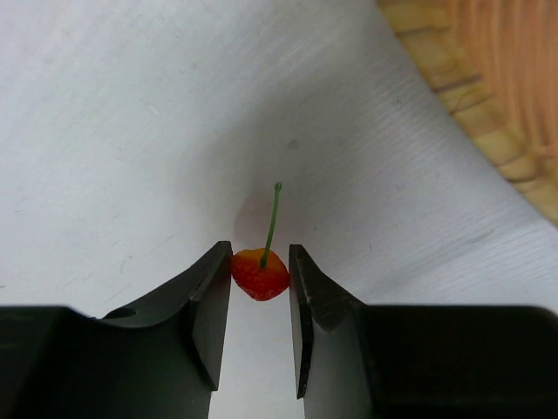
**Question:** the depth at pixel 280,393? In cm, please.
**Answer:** 26.7

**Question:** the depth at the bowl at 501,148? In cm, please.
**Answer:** 8.4

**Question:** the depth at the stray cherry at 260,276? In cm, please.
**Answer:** 13.8

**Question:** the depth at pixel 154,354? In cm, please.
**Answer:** 5.2

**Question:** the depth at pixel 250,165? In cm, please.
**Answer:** 14.0

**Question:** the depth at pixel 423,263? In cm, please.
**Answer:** 17.3

